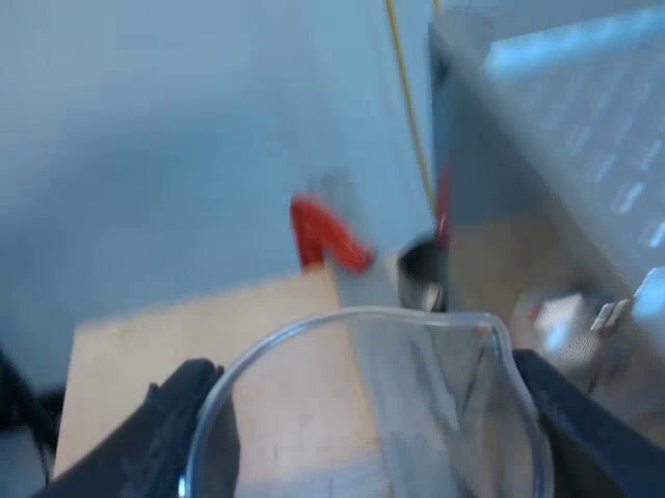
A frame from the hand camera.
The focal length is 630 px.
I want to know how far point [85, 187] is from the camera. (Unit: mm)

1067

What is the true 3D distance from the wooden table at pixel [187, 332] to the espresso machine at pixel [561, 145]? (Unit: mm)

500

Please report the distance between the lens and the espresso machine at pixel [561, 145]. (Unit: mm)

268

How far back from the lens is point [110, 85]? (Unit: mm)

982

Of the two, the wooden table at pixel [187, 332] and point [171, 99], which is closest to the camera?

wooden table at pixel [187, 332]

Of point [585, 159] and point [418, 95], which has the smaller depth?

point [585, 159]

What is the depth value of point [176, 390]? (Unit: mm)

101

